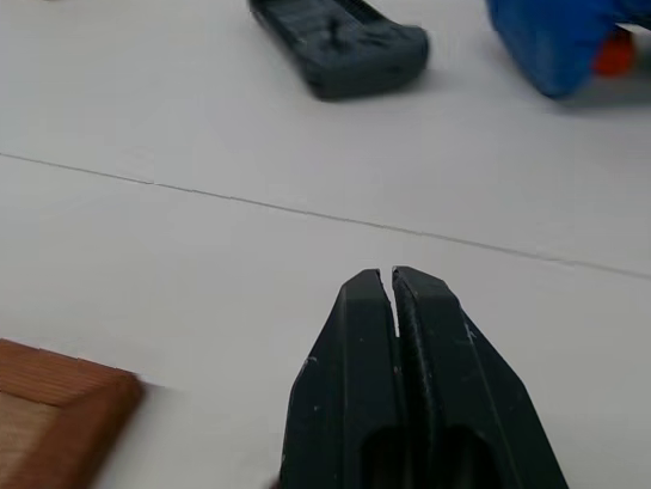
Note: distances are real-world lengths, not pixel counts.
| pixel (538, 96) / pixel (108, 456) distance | 33.6 centimetres |
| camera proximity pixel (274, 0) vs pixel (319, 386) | Pixel (319, 386) |
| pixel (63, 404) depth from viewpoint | 16.4 centimetres |
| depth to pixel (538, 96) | 33.2 centimetres |
